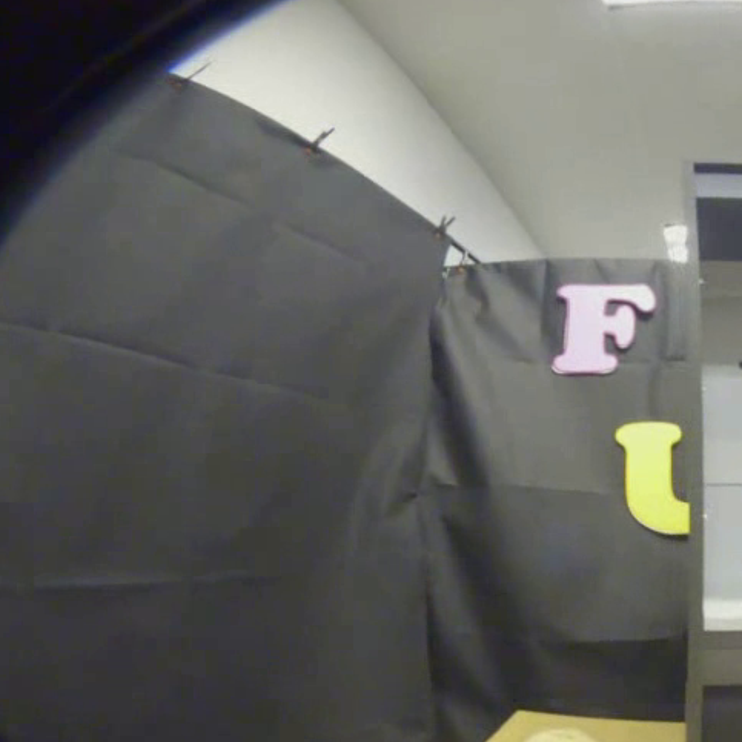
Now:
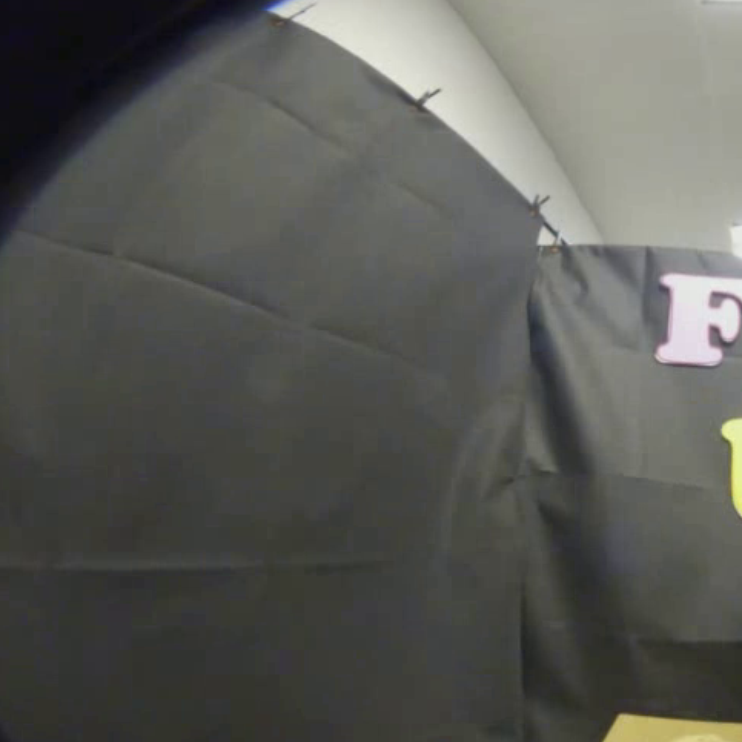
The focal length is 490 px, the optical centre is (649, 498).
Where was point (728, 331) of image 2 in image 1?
[624, 337]
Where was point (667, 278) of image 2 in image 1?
[564, 290]
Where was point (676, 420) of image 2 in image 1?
[570, 429]
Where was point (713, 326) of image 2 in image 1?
[608, 334]
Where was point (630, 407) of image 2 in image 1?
[524, 420]
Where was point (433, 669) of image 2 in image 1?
[355, 674]
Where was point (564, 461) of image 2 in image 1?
[463, 475]
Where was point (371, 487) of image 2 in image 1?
[281, 510]
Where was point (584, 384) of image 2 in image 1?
[480, 400]
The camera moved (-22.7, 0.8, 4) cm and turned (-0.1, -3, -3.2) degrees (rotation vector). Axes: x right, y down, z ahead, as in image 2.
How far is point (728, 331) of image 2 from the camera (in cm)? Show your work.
Same point in image 1: (624, 337)
Lens distortion: too large to triangulate
Estimated depth: about 143.8 cm
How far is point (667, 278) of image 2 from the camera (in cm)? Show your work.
Same point in image 1: (564, 290)
Lens distortion: too large to triangulate
Estimated depth: about 146.4 cm
